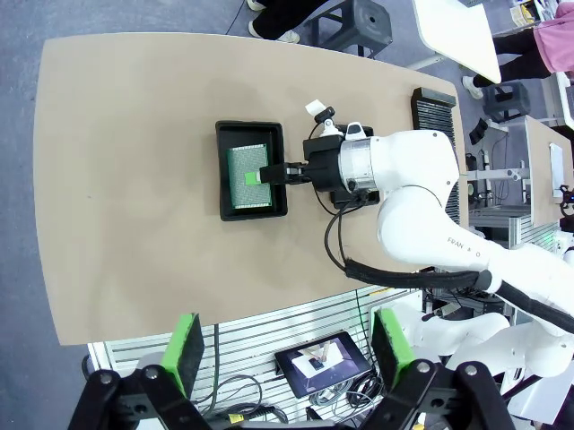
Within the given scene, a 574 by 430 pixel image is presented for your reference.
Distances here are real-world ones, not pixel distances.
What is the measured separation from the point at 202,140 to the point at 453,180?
1.481 ft

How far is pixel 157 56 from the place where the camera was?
0.54 metres

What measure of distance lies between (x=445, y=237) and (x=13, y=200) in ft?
5.10

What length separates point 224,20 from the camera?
143.6 centimetres

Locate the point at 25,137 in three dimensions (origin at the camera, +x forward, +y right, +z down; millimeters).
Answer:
(1054, -1156, -360)

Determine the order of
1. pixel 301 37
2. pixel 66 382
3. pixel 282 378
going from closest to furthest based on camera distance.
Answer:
pixel 282 378, pixel 66 382, pixel 301 37

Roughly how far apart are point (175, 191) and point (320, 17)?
152.4cm

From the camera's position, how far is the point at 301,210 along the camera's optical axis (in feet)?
2.30

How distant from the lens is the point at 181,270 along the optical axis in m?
0.59

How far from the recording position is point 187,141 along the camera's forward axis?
58.2 cm

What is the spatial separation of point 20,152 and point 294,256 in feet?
4.26

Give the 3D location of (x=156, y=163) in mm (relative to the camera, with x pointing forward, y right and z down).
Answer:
(558, -242, -103)

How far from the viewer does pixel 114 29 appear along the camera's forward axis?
119.1cm

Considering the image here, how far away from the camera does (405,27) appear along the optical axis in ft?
6.67

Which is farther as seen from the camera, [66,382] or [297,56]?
[66,382]

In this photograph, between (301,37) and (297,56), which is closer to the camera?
(297,56)

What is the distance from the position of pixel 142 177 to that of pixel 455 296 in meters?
2.10

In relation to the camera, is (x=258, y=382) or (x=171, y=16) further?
(x=171, y=16)

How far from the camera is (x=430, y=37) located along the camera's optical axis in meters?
0.91

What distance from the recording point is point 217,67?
0.60m

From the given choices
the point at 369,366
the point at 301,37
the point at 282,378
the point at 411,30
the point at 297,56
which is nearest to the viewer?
the point at 297,56

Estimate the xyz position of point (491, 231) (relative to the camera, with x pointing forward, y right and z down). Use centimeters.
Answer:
(207.5, 153.0, 9.4)

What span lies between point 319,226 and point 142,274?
1.289 ft
